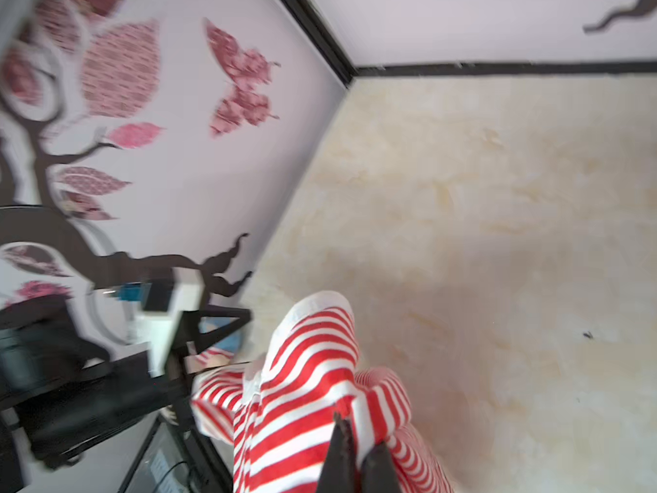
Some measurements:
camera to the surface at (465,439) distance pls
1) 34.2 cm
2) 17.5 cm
1
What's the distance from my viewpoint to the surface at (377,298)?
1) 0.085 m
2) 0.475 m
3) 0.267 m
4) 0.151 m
2
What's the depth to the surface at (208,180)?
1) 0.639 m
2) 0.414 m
1
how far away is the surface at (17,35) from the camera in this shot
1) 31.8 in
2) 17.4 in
2
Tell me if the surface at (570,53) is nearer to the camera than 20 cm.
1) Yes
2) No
2
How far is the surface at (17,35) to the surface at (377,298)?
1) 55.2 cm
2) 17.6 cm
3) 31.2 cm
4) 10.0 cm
1
